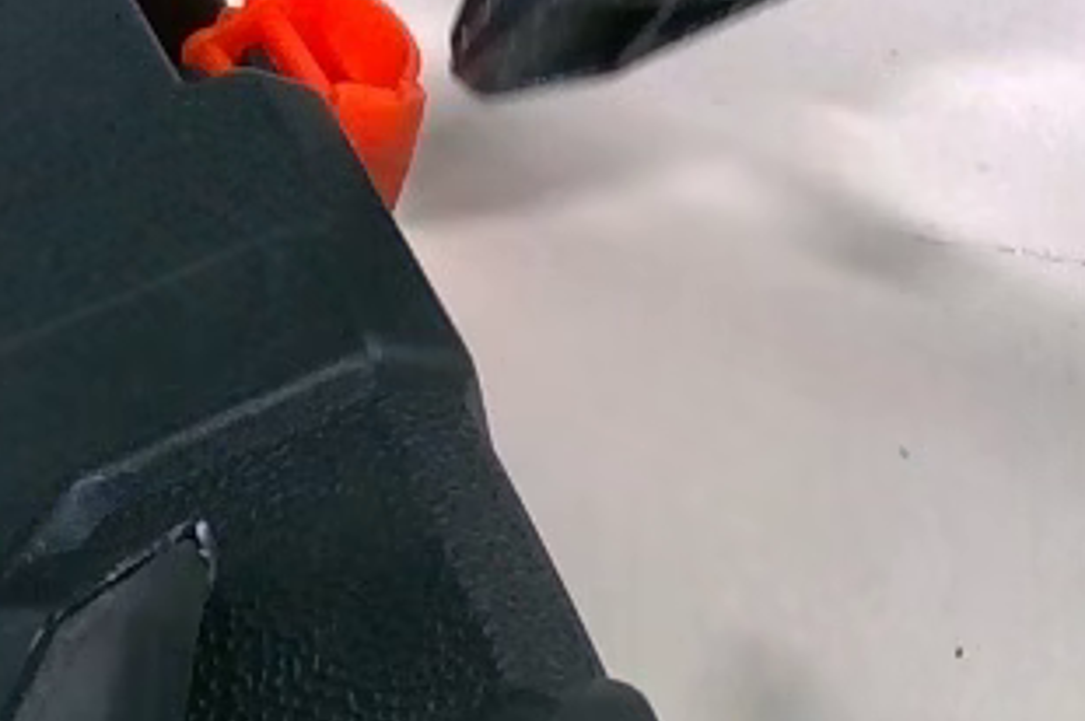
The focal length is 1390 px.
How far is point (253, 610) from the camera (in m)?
0.104
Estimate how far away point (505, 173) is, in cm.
19.8
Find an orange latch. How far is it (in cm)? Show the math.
Position in the image: (309, 22)
Opposite edges: (242, 2), (419, 122)
Size in the image = √((419 − 242)² + (122 − 2)²) = 214 px
Real size ≈ 2.4 cm
Distance from the camera = focal length × real size ÷ size in the image = 1390 × 2.4 ÷ 214 = 15.6 cm
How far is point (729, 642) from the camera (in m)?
0.161
